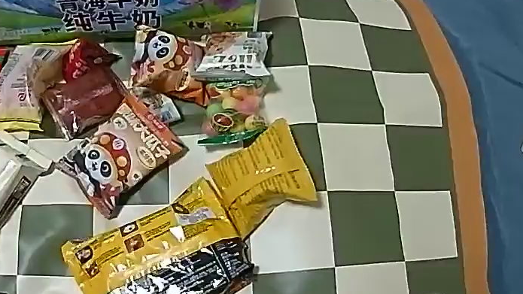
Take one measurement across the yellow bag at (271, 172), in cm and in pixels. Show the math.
True size ≈ 9.8 cm
Opposite edges: (220, 197), (303, 158)
Apparent size = √((303 − 220)² + (197 − 158)²) = 92 px
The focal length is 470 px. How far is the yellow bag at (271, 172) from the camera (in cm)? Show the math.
Depth = focal length × true size ÷ apparent size = 470 × 9.8 ÷ 92 = 50.1 cm
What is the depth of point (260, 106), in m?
0.534
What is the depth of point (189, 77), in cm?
53.7
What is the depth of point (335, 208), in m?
0.497
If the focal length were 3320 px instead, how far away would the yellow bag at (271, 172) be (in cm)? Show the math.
Depth = focal length × true size ÷ apparent size = 3320 × 9.8 ÷ 92 = 353.7 cm
